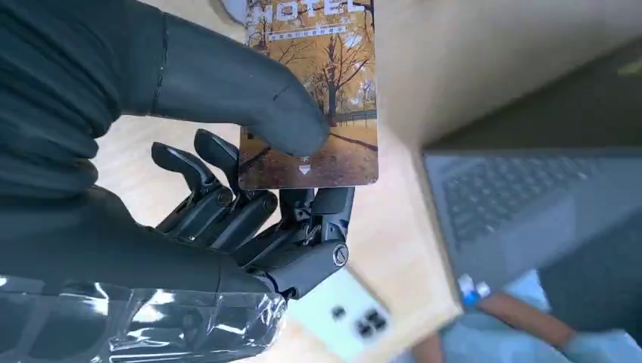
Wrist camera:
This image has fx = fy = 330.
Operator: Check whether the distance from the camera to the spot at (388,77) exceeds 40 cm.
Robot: nope
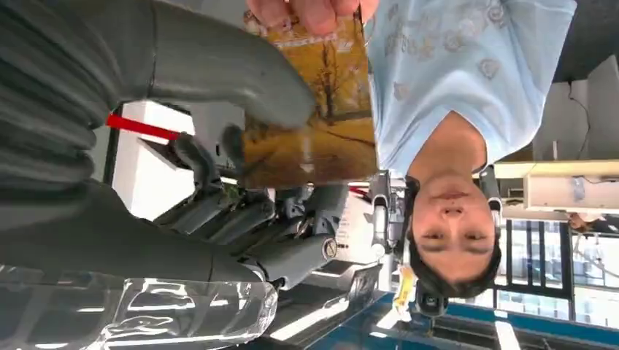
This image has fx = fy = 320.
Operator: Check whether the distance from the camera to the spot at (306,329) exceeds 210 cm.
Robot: yep
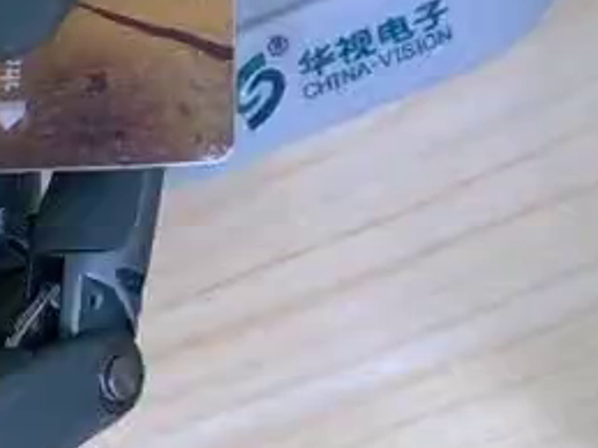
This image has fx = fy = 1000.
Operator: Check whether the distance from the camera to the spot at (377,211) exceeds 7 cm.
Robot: yep
